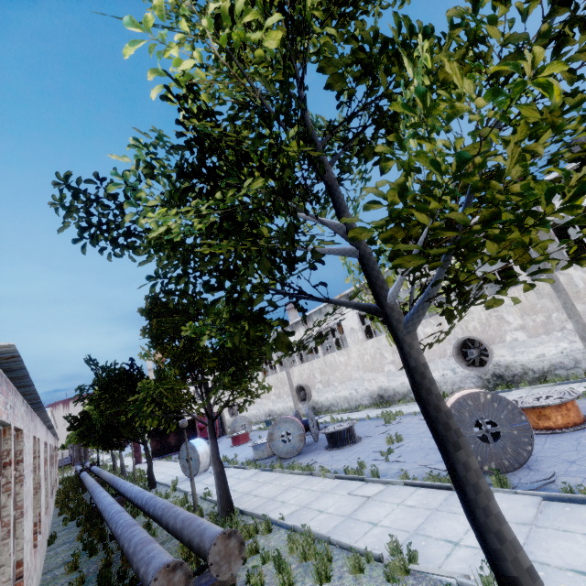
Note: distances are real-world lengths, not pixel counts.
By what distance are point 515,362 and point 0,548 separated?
70.2 feet

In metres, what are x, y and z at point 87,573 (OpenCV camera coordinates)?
(-6.22, 8.49, 8.87)

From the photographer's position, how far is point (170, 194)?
163 inches

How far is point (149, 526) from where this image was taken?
10.2 meters

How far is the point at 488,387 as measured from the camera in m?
18.0

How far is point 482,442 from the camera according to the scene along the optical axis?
795cm

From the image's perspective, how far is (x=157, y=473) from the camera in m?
23.0

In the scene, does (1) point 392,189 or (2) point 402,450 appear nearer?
(1) point 392,189

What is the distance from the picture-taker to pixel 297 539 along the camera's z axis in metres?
7.16

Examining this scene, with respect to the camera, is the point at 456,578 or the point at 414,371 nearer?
the point at 414,371

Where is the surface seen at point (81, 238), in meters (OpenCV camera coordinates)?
(-2.99, -0.77, 4.13)

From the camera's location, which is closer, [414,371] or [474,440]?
[414,371]

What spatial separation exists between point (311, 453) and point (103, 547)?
9.25 m

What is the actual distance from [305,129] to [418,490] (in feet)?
30.8

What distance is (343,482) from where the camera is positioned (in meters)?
10.2

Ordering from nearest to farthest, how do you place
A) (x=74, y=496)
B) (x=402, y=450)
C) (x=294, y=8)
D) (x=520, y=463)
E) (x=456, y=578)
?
1. (x=294, y=8)
2. (x=456, y=578)
3. (x=520, y=463)
4. (x=402, y=450)
5. (x=74, y=496)

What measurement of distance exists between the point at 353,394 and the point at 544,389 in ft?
46.7

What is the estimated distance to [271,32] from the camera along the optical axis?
9.78 ft

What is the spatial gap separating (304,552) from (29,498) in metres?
6.98

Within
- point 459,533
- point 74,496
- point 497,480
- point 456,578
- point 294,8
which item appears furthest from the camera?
point 74,496

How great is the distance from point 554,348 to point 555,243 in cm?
655

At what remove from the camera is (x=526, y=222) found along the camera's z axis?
242 centimetres

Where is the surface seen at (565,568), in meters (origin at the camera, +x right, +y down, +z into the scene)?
(4.09, 4.13, 4.39)
